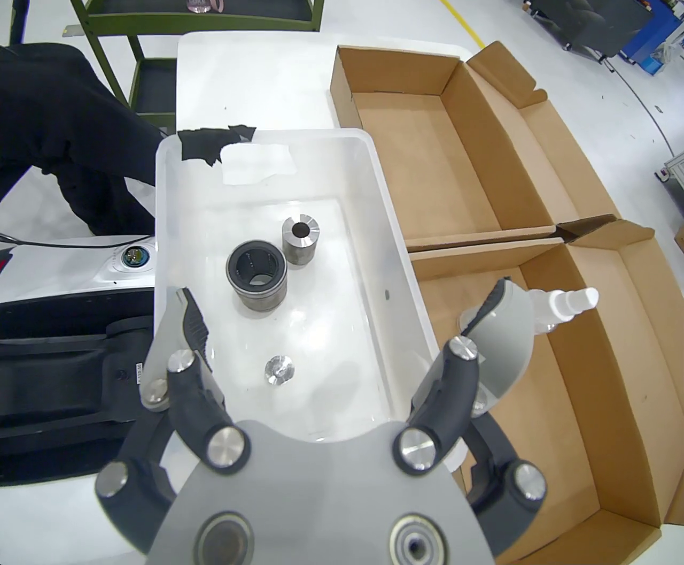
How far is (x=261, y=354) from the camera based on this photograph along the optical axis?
25.9 cm

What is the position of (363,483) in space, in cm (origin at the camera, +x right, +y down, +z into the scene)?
(0.6, 4.5, 5.1)

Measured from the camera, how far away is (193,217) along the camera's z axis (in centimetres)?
29.7

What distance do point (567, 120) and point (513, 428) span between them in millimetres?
2257

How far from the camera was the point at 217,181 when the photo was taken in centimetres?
27.2

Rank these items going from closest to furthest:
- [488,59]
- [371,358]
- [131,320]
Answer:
[371,358]
[488,59]
[131,320]

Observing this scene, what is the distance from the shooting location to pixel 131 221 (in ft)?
1.93

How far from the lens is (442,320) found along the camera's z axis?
0.977 ft

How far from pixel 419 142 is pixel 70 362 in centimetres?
76.1

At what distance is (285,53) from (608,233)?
552 mm

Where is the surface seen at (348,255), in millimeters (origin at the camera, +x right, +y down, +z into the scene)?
(16, -18, 312)

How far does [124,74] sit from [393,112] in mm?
1407

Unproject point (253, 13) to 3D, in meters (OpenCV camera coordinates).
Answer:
(-0.250, -0.801, 0.748)

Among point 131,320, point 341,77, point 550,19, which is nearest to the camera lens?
point 341,77

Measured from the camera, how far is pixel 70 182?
46.4cm

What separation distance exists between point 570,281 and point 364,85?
40.7cm

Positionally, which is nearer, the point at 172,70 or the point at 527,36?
the point at 172,70

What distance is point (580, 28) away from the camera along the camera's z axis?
6.286ft

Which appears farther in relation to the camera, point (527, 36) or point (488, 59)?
point (527, 36)

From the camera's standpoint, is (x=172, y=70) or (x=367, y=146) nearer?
(x=367, y=146)

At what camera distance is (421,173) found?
37.4cm

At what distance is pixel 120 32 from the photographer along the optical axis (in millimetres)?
627

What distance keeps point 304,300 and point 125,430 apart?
0.51 meters
